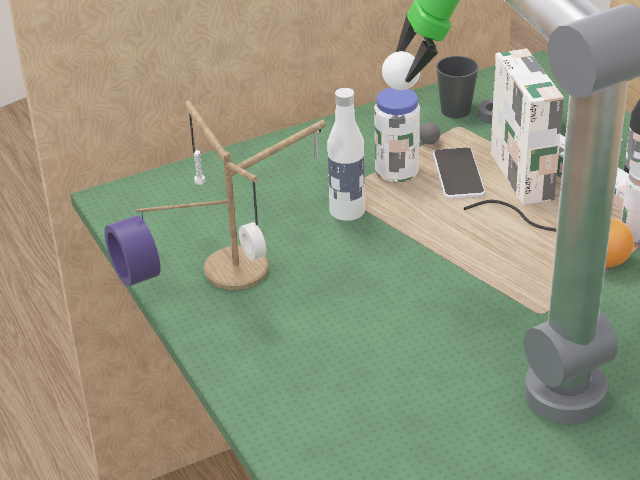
<question>Which lies at the greater depth: the point at (117,284) or the point at (623,33)? Return JSON.</question>
<answer>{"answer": "point at (117,284)"}</answer>
<question>Which lies at the greater depth: the phone at (458,173) or the point at (580,90)? Return JSON.</question>
<answer>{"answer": "phone at (458,173)"}</answer>
<question>Which lies at the greater depth: the point at (553,478) or the ball at (429,133)? Return JSON.</question>
<answer>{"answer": "ball at (429,133)"}</answer>
<question>Which lies at the greater depth: the point at (402,56) or the point at (373,86)? Return JSON.</question>
<answer>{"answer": "point at (373,86)"}</answer>
